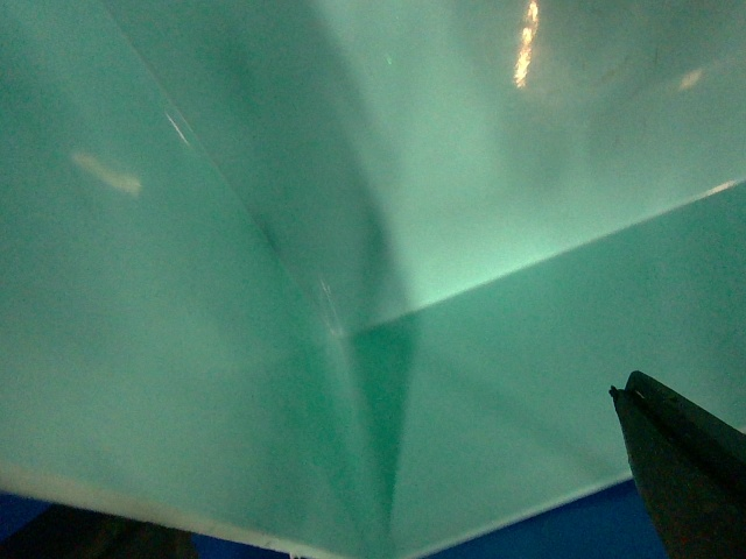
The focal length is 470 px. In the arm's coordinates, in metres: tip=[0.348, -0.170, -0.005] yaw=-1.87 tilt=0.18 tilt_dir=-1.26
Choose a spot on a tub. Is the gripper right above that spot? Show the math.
Tub: at (349, 232)
Where the gripper would land: (366, 238)
Offset right in the picture ≈ -0.007 m
Offset up in the picture ≈ 0.004 m
Picture right, in the arm's axes = (cos(yaw), sin(yaw)) = (cos(-1.87), sin(-1.87)) = (-0.295, -0.956)
Picture up, in the arm's axes = (-sin(yaw), cos(yaw)) = (0.956, -0.295)
Move = offset right × picture right + offset up × picture up = -0.007 × (-0.295, -0.956) + 0.004 × (0.956, -0.295) = (0.006, 0.006) m
Target = tip + move = (0.348, -0.170) + (0.006, 0.006) = (0.354, -0.164) m
Length of the move = √(0.006² + 0.006²) = 0.008 m
Lined up (within 0.02 m)? 0.008 < 0.02, so yes
